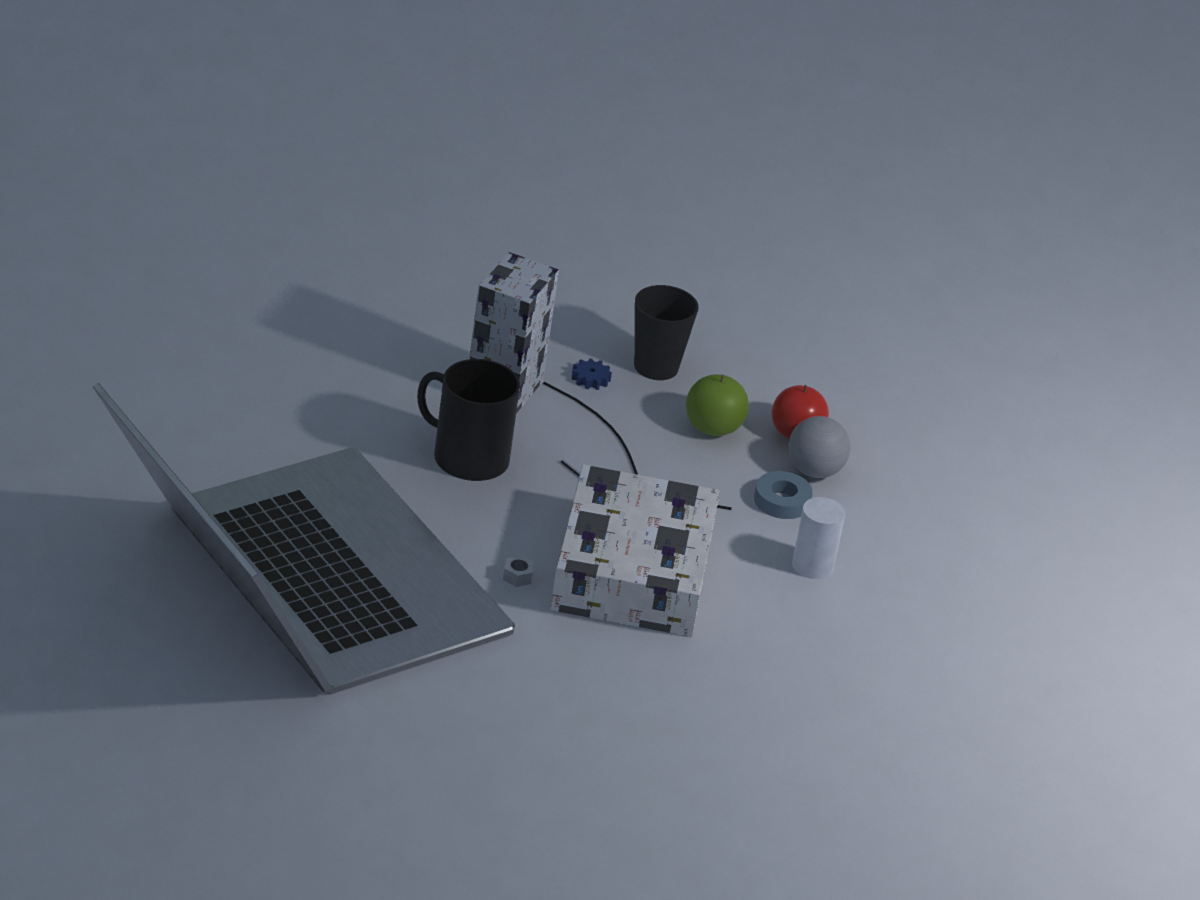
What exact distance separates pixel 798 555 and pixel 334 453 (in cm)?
55.1

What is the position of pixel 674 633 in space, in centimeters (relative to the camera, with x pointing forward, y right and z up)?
(396.0, 8.3, -20.4)

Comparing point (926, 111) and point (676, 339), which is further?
point (926, 111)

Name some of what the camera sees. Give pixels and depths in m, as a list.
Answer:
- nut [518, 571]: 3.987 m
- mug [473, 418]: 4.083 m

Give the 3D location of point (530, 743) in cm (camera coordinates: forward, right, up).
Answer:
(378.6, -7.4, -31.3)

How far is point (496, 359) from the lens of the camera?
13.818 feet

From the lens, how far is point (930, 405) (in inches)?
172.09

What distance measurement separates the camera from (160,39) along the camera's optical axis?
15.844 feet

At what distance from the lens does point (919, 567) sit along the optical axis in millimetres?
4111

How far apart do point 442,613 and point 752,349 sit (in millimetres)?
688

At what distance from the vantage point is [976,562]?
13.557 feet

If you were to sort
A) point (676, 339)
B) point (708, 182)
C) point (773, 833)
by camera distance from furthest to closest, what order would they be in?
point (708, 182)
point (676, 339)
point (773, 833)

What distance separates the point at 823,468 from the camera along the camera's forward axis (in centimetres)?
418.5

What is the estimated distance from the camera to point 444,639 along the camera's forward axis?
3886mm

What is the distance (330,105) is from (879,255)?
763 mm

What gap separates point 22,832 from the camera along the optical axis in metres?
3.585

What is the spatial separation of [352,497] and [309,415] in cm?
17.4

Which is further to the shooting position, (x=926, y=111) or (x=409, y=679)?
(x=926, y=111)
